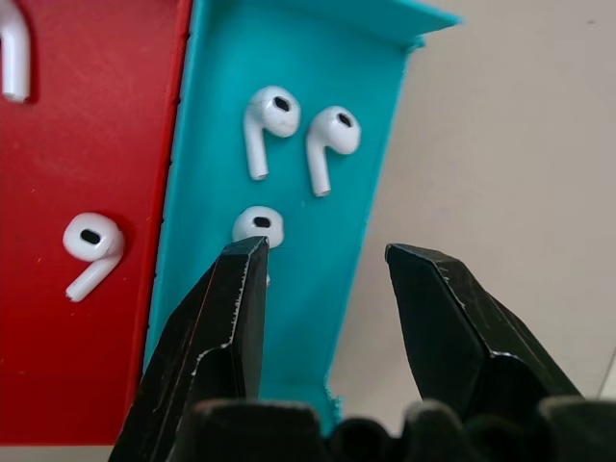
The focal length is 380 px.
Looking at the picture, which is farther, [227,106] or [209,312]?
[227,106]

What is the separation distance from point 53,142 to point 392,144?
110mm

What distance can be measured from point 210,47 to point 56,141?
55 millimetres

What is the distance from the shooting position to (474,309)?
2.66 inches

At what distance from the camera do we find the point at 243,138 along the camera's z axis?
0.411 feet

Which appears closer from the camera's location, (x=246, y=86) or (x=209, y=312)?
(x=209, y=312)

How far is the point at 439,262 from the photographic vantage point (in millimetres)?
79

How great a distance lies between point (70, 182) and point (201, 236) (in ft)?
0.142

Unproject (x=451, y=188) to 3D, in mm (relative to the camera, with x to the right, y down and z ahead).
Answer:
(56, -16, 144)

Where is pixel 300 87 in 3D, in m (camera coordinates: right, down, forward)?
(-0.001, -0.048, 0.126)

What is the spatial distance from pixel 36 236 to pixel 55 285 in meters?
0.018

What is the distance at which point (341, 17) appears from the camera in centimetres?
12.1

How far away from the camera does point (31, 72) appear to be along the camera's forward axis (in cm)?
10.9

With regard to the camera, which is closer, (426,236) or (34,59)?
(34,59)

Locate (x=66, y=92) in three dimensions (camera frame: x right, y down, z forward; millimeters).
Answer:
(-70, -41, 111)

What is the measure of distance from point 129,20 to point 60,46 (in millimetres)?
21

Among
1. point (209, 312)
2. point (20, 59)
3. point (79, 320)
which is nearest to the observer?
point (209, 312)

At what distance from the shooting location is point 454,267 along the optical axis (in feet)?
0.255

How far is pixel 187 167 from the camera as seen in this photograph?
0.396ft

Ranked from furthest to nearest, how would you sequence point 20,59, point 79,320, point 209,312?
point 79,320 → point 20,59 → point 209,312

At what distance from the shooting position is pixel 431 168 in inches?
5.53

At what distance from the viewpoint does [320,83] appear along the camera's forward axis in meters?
0.126
